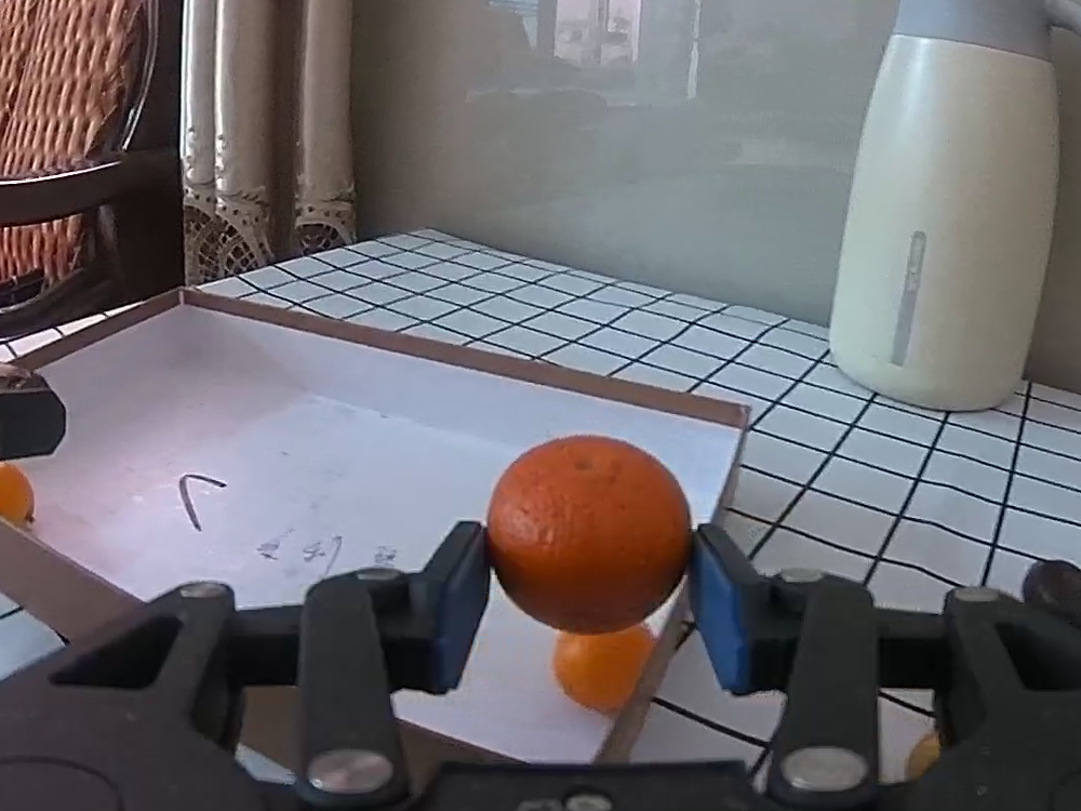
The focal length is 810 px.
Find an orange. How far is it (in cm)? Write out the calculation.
Location: (588, 520)
Opposite edges: (488, 535), (691, 535)
Apparent span = 691 - 488 = 203 px
Real span ~ 3.5 cm
Depth = focal length * real span / apparent span = 810 * 3.5 / 203 = 14.0 cm
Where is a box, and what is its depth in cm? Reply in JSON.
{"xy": [270, 452], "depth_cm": 35.6}
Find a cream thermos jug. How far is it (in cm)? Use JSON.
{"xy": [943, 262], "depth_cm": 42.1}
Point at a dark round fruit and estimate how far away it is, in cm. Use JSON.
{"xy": [1056, 588], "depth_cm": 25.6}
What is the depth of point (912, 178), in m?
0.424
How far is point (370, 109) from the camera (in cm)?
80.6
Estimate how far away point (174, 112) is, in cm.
80.5
